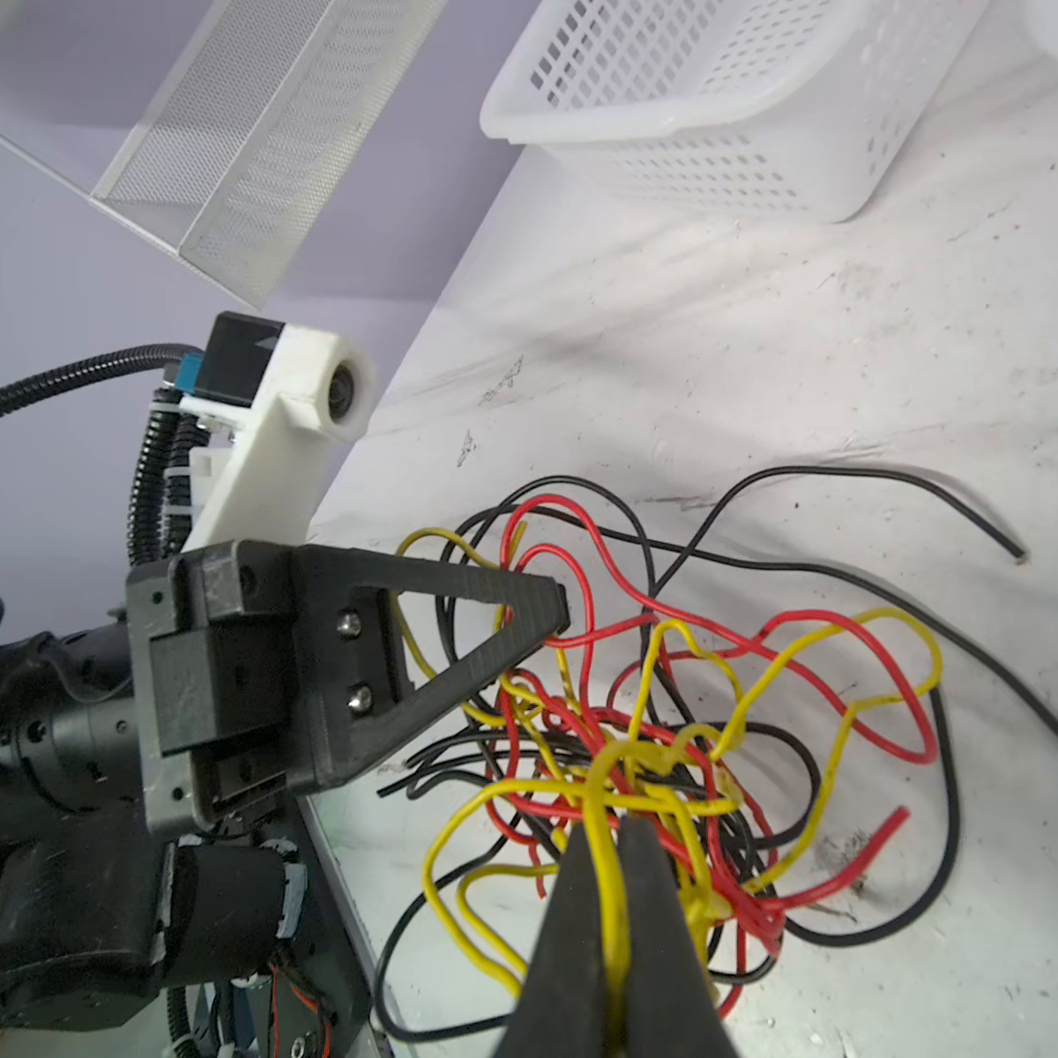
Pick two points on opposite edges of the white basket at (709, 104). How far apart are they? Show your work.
Physical span ≈ 25.0 cm
Edges: (482, 110), (922, 110)
Apparent span = 922 - 482 = 440 px
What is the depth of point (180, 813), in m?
0.141
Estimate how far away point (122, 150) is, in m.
0.416
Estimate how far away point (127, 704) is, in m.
0.169
